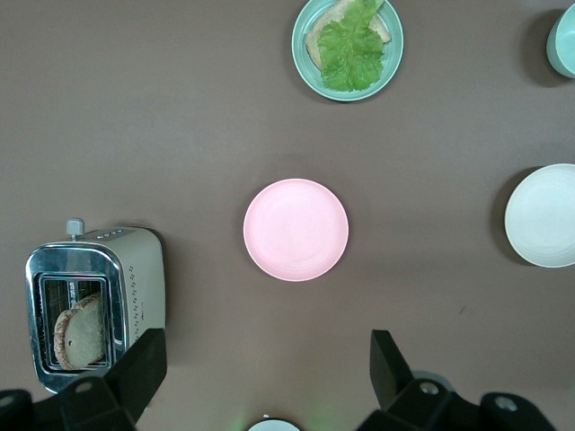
### From where this photo was taken, how far away is the spot at pixel [423, 404] in millimetres? No need to be exact. Digits only.
99

### Judge whether the beige plate @ [541, 216] lies more than 1000 mm away from the camera.
no

### what's the real distance the pink plate @ [296, 229] to the spot at pixel [265, 354]
Measure in millimetres. No need to be exact. Digits only.
269

### how far the spot at pixel [29, 338] from the beige plate @ [541, 216]
Measure in millimetres. No need to be exact. Digits only.
1049

### How much distance lies between the spot at pixel [337, 270] and the spot at pixel [423, 404], point to point in millimetres? No need to be exact. Digits only.
595

